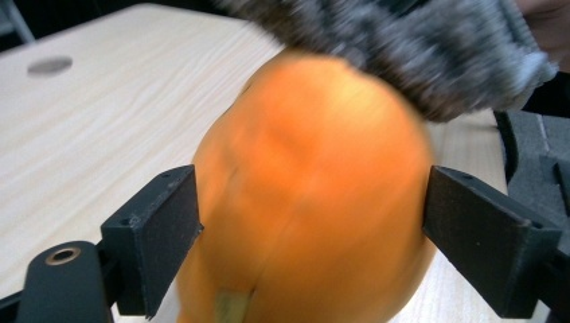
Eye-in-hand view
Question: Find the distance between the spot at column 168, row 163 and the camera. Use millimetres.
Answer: It's 247 millimetres away.

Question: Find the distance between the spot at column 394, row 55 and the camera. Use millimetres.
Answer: It's 106 millimetres away.

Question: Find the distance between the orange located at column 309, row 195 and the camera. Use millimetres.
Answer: It's 93 millimetres away.

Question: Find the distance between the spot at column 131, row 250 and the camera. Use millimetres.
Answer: It's 61 millimetres away.

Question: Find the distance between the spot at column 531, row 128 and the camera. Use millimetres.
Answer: It's 1421 millimetres away.

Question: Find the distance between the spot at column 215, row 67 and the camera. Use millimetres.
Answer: It's 370 millimetres away.

